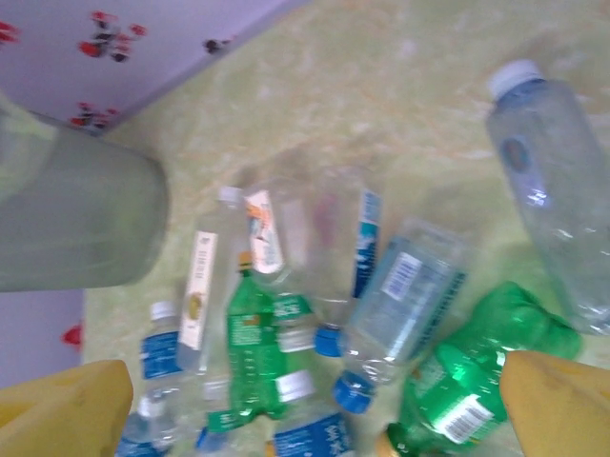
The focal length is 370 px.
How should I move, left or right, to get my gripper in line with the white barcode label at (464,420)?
right
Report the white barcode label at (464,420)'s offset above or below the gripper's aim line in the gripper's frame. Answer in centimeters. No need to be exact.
13 down
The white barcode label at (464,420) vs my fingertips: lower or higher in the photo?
lower
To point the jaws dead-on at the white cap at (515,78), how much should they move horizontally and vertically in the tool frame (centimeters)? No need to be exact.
14 to the right, then 6 up
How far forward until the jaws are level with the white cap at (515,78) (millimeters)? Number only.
203
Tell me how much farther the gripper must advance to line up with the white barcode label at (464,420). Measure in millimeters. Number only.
89
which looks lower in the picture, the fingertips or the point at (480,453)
the point at (480,453)
